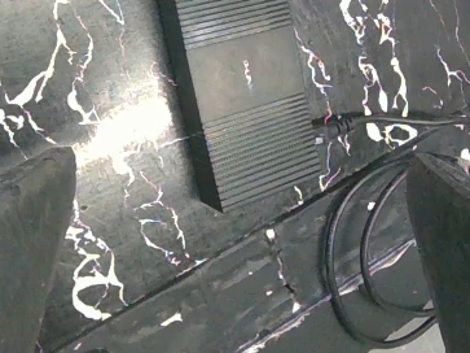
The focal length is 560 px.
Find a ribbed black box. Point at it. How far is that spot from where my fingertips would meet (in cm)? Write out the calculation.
Where the fingertips would meet: pixel (238, 163), depth: about 14.9 cm
Ribbed black box: pixel (233, 65), depth: about 29.8 cm
Forward = object depth - fingertip depth = 29.8 - 14.9 = 14.9 cm
Right of the fingertips: about -0.5 cm
Down from the fingertips: about -3.4 cm
Distance = sqrt(forward^2 + right^2 + down^2) = sqrt(14.9^2 + (-0.5)^2 + (-3.4)^2) = 15.3 cm
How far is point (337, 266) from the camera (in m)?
0.371
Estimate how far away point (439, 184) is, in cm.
12.5
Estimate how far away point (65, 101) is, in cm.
28.3
